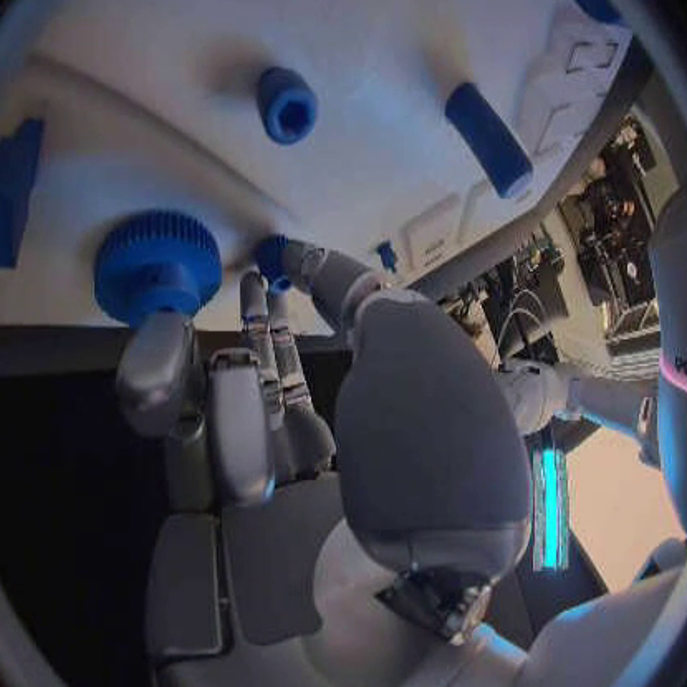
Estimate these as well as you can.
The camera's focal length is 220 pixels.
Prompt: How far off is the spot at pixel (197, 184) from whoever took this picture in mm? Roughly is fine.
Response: The camera is separated from the spot at pixel (197, 184) by 66 millimetres.

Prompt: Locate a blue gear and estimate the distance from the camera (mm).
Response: (156, 267), 70 millimetres

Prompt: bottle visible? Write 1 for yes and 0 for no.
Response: 0

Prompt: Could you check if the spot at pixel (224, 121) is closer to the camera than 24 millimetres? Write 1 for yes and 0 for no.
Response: 0

